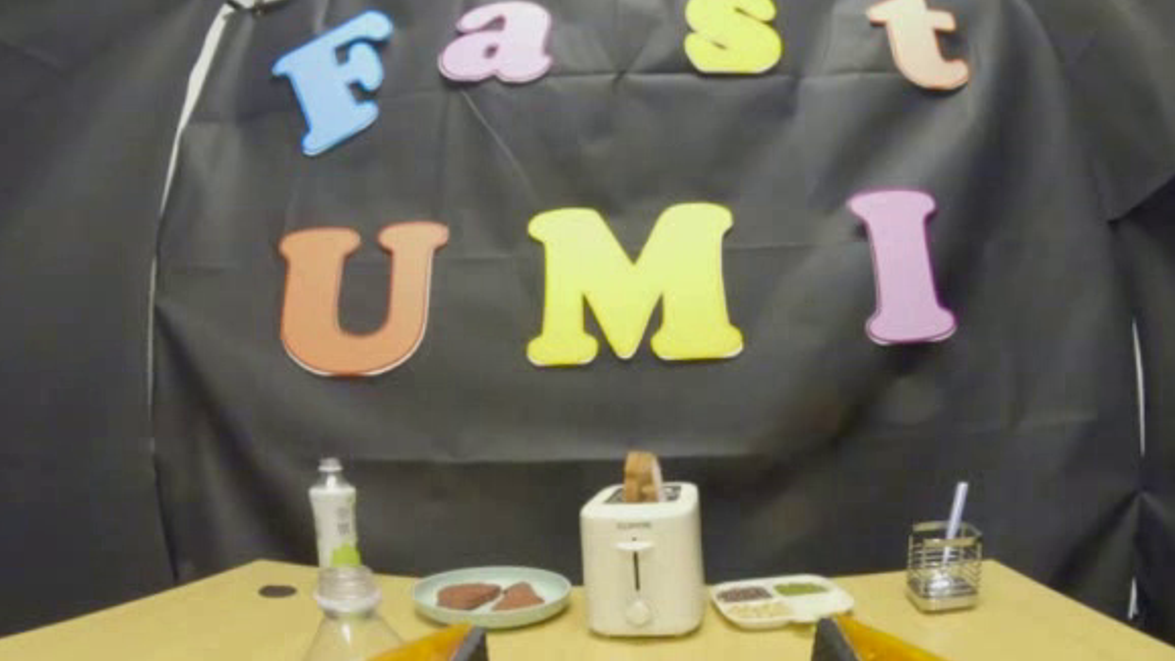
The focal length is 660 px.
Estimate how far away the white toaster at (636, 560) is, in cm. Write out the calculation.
Physical span ≈ 11.9 cm
Edges: (584, 565), (700, 556)
Apparent span = √((700 - 584)² + (565 - 556)²) = 116 px
Distance = focal length × physical span / apparent span = 660 × 11.9 / 116 = 67.7 cm
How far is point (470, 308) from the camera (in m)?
1.030
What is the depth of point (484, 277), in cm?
103.8
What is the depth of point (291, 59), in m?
1.085
